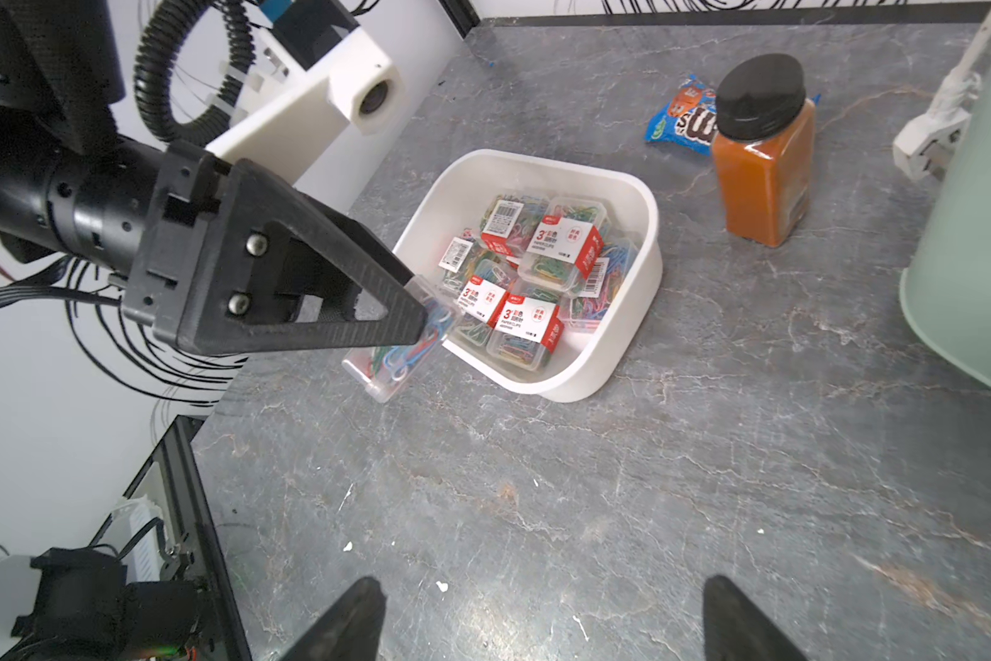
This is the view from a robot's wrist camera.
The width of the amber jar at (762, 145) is 5.7 centimetres.
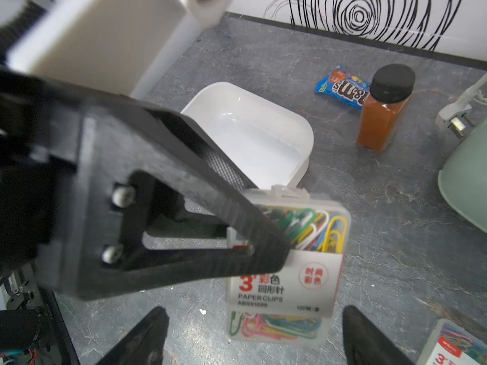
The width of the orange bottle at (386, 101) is 4.4 centimetres.
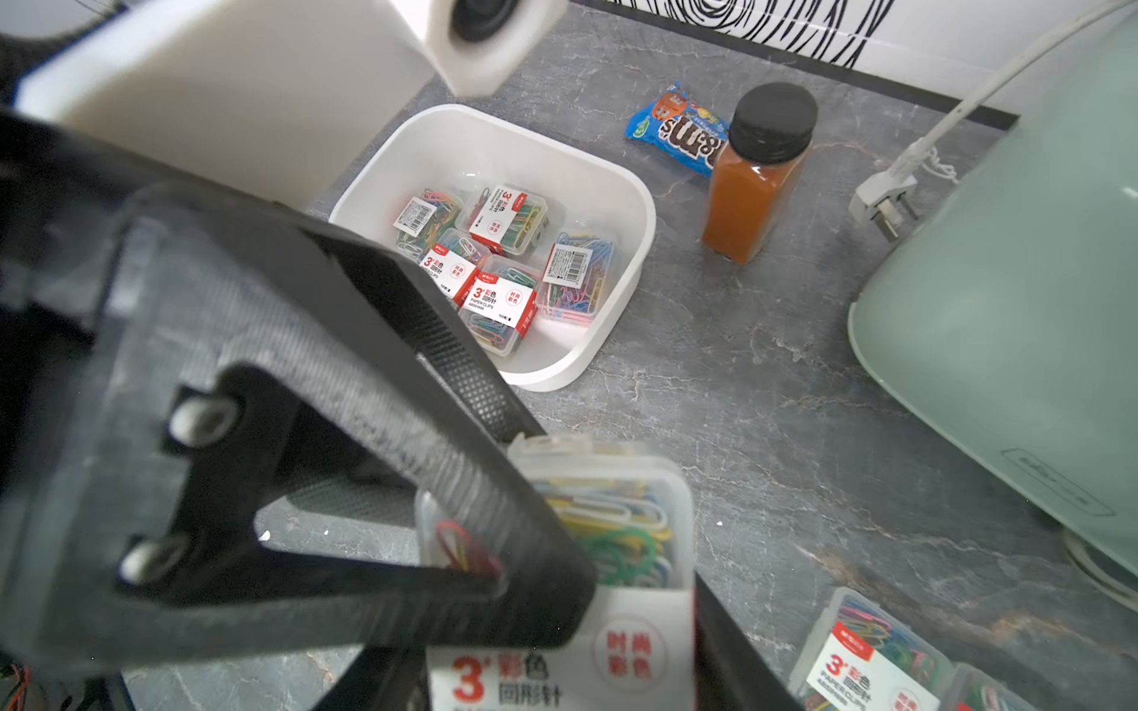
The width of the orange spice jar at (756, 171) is 4.6 centimetres.
